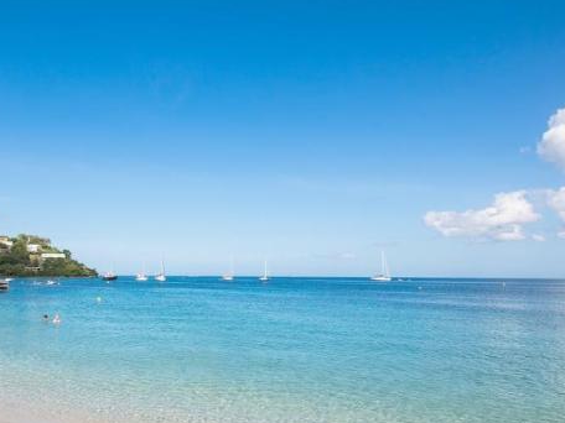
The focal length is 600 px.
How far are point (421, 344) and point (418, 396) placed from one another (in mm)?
14751

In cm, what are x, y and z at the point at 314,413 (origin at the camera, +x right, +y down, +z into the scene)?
(69, 474, 1399)

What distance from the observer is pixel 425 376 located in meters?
20.7

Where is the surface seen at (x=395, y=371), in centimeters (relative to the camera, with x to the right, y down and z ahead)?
(374, 561, 2149)

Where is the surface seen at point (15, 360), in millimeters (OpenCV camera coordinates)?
(-9869, 5523, 20413)

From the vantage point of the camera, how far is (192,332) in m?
34.7

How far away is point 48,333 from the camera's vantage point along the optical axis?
31.5 metres

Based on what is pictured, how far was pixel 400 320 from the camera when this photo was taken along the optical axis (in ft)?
159

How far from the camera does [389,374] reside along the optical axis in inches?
819

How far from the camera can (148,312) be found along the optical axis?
54.8 metres

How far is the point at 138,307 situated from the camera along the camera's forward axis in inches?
2510

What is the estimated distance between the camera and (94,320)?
42146 mm

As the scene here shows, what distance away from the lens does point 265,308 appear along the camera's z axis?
212 feet

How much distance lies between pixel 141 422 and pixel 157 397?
104 inches
